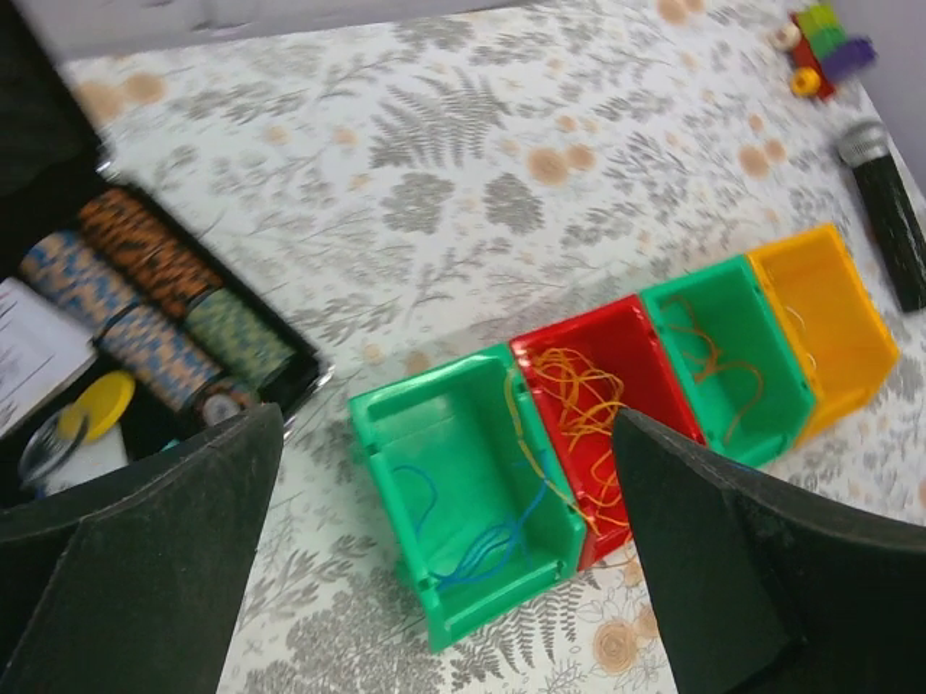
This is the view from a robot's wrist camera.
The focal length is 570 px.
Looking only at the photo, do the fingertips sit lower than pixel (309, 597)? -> no
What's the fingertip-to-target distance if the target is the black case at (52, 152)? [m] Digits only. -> 0.367
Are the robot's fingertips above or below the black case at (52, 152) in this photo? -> below
